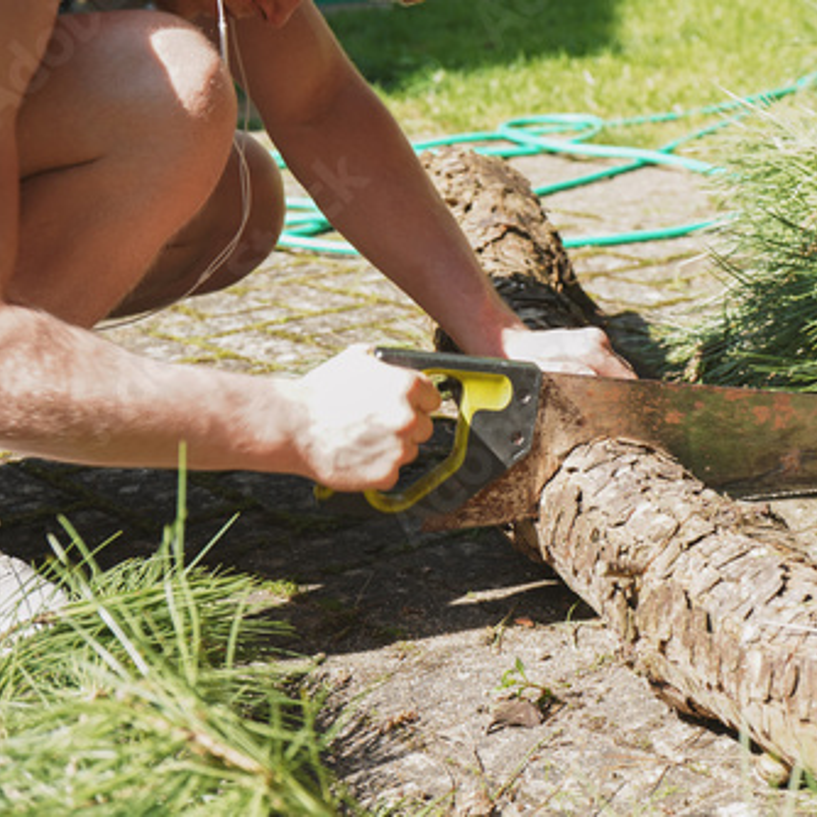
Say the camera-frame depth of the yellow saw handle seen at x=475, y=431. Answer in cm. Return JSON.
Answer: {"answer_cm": 118.1}
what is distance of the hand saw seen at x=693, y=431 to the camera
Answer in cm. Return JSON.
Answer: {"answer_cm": 123.6}
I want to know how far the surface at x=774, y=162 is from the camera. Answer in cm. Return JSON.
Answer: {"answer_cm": 157.0}
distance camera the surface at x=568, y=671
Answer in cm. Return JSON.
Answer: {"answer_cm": 116.7}
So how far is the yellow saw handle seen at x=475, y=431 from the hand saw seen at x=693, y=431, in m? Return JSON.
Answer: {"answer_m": 0.154}
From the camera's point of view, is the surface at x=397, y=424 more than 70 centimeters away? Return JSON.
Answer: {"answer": true}
